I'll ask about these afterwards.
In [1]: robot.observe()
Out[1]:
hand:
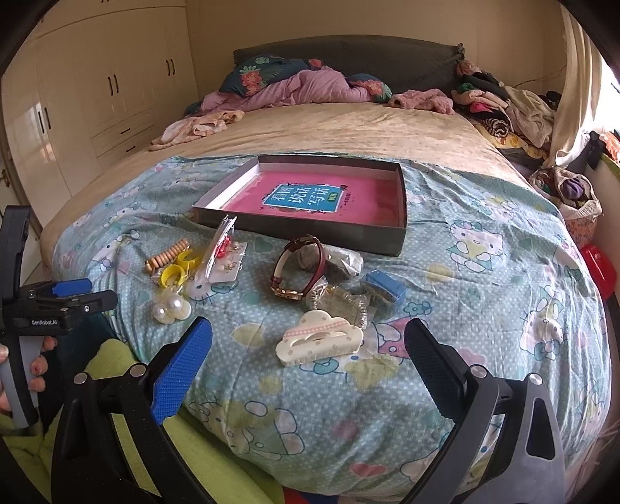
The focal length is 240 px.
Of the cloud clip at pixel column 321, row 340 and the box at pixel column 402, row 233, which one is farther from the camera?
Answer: the box
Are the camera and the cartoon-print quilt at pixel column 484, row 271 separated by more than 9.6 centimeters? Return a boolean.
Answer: true
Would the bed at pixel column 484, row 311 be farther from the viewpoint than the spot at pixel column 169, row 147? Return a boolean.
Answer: false
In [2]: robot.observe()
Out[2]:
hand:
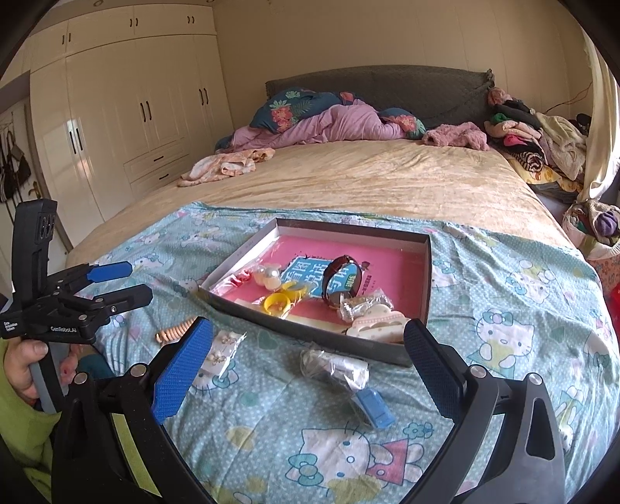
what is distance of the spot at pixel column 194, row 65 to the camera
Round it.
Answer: around 186 centimeters
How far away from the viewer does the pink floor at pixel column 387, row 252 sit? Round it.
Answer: around 40 centimeters
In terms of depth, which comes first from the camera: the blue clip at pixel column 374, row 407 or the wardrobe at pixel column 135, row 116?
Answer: the blue clip
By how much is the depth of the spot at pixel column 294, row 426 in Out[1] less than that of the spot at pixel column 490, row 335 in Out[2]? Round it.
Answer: 5 centimeters
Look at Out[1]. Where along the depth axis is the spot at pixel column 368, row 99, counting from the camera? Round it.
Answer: around 130 centimeters
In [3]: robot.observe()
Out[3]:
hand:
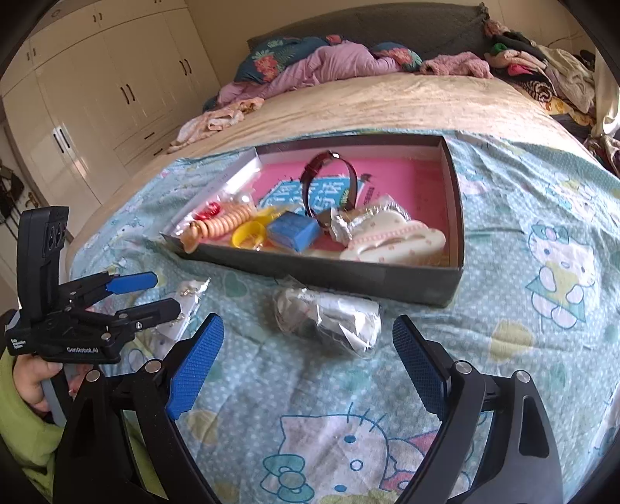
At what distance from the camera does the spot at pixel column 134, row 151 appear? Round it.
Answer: around 165 centimeters
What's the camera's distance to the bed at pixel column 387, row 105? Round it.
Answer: around 51 centimeters
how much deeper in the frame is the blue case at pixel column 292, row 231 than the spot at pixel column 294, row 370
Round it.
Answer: around 5 centimeters
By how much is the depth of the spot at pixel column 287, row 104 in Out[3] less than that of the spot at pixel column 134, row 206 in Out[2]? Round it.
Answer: 14 centimeters
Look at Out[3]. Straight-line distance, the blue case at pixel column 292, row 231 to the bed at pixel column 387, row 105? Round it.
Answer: around 53 centimeters
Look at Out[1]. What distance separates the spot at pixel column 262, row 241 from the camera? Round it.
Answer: around 30 centimeters
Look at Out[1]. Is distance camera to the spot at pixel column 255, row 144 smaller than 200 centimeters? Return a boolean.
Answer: true
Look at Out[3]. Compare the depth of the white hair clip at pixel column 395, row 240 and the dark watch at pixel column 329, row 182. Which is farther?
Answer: the dark watch
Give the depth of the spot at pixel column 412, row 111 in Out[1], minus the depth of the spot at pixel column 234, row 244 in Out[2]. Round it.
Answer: 60 centimeters
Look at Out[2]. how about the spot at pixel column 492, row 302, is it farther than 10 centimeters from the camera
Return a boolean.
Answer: true
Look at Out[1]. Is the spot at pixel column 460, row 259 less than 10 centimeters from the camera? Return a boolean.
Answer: false
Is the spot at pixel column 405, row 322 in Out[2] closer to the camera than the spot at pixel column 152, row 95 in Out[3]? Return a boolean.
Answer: true
